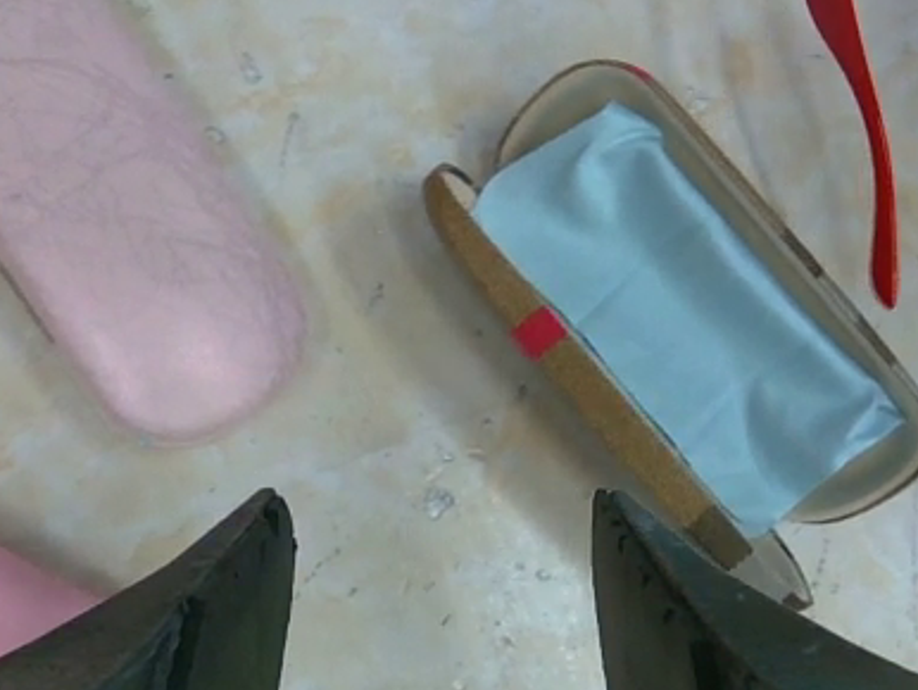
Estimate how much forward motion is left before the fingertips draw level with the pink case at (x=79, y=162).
Something like 4.4 inches.

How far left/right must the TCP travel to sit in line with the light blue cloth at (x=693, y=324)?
3.0 inches to the right or so.

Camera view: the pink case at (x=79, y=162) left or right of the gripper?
The pink case at (x=79, y=162)? left.

